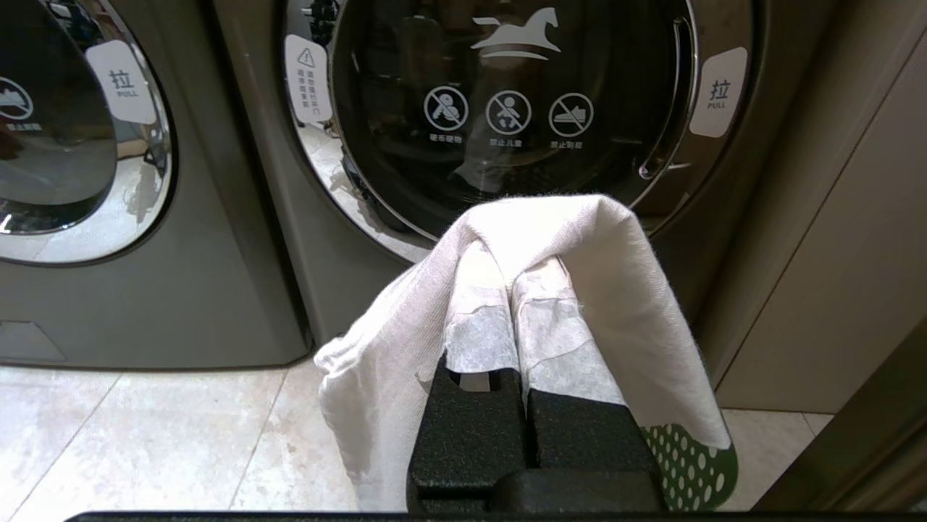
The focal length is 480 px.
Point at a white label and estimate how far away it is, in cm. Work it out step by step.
Pixel: (726, 66)
Opposite edges: (709, 136), (728, 50)
Span in the image = sqrt((728 - 709)^2 + (136 - 50)^2) = 88 px
True span ≈ 9.3 cm
Depth = focal length * true span / span in the image = 480 * 9.3 / 88 = 50.7 cm
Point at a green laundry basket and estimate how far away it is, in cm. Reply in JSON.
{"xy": [697, 466], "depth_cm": 57.4}
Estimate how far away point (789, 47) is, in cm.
51.7
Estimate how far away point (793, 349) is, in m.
0.768
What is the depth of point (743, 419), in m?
0.876
